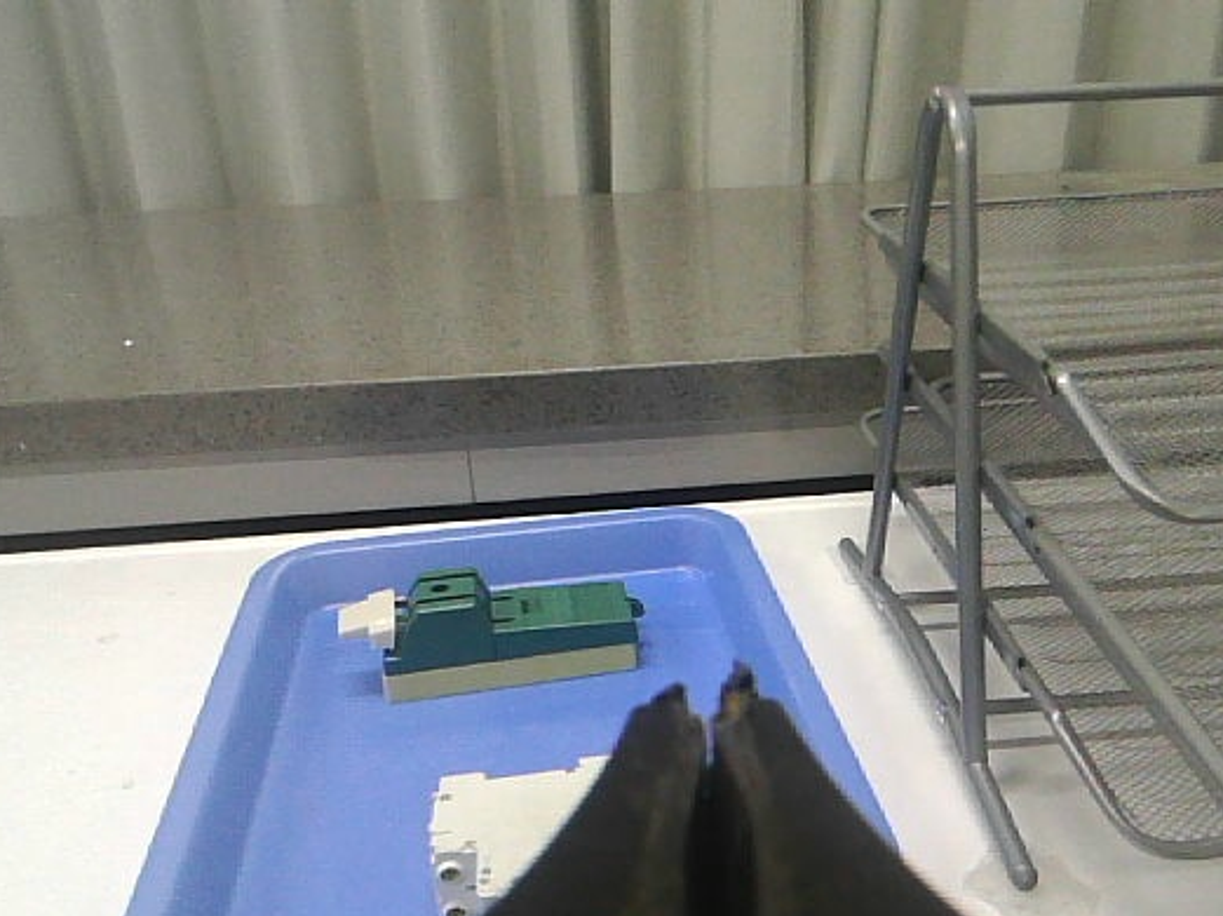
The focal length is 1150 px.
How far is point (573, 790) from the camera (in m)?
0.429
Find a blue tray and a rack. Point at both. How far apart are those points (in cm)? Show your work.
Blue tray: at (282, 905), depth ≈ 42.5 cm
Rack: at (1174, 475), depth ≈ 37.0 cm
Offset in the image plane ≈ 34.2 cm
Depth offset = 42.5 − 37.0 = 5.5 cm
Straight-line distance = √(offset in the image plane² + depth offset²) = √(34.2² + 5.5²) = 34.6 cm
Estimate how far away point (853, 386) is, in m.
0.717
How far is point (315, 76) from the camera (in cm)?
114.2
